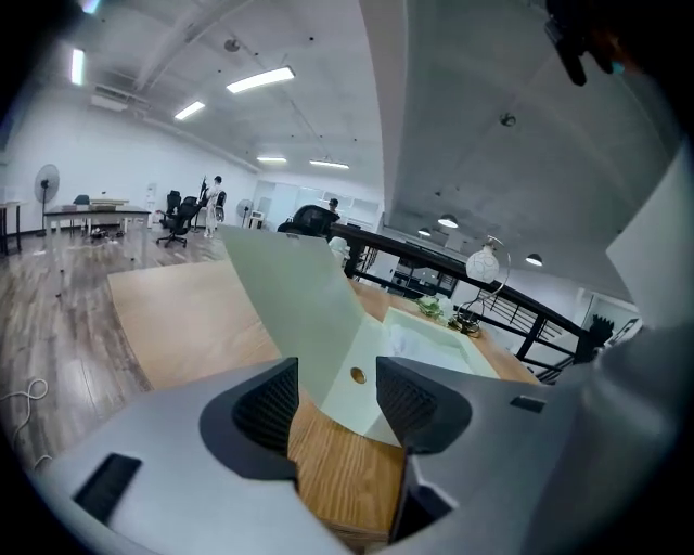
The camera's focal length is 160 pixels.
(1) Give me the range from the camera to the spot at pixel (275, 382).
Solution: 66 mm.
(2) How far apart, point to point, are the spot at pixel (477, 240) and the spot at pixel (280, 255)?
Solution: 7446 mm.
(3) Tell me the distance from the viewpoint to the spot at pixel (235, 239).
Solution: 170 mm.
